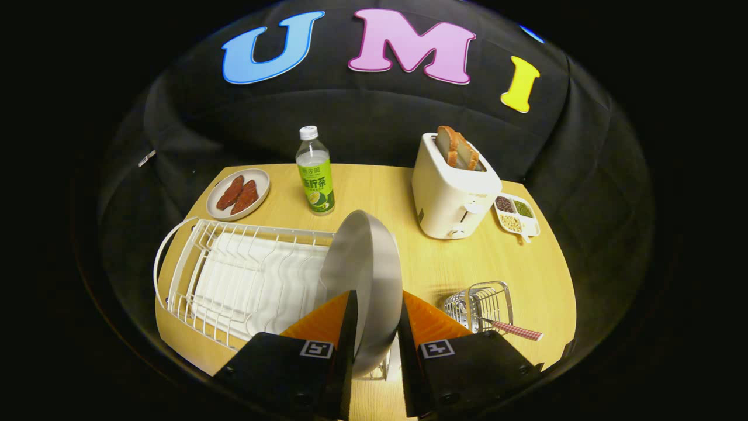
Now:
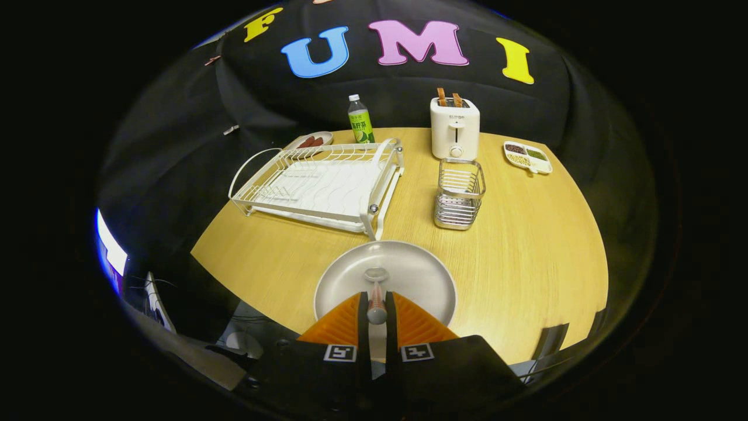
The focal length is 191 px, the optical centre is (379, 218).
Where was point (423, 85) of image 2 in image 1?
[402, 104]
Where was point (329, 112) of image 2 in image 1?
[265, 134]
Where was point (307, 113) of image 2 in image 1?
[237, 134]
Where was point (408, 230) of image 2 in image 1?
hidden
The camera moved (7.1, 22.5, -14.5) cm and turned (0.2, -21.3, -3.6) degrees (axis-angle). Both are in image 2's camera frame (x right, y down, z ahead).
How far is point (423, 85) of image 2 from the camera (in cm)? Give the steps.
In image 1: (402, 104)
Lens distortion: too large to triangulate
Estimated depth ≈ 53.6 cm
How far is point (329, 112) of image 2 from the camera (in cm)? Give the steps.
In image 1: (265, 134)
Lens distortion: too large to triangulate
Estimated depth ≈ 70.8 cm
